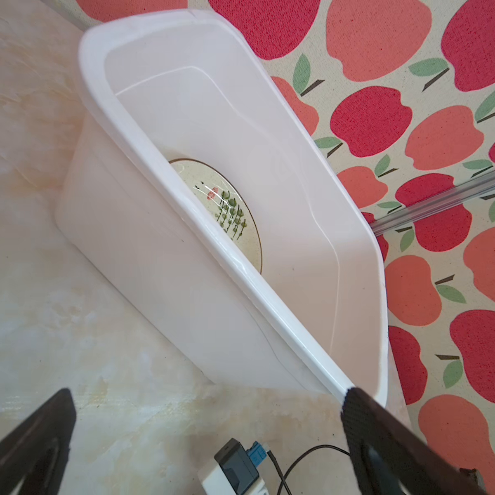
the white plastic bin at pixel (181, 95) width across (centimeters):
28
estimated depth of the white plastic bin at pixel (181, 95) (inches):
13
